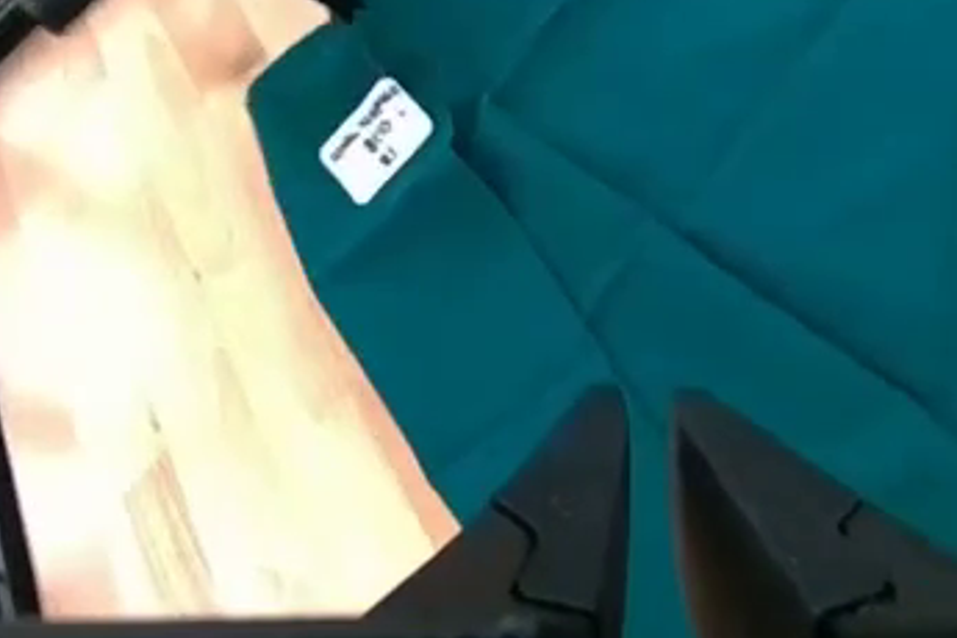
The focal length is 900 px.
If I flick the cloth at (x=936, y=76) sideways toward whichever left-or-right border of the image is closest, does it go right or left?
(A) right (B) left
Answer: (A) right
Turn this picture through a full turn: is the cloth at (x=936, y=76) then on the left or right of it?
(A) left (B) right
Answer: (B) right
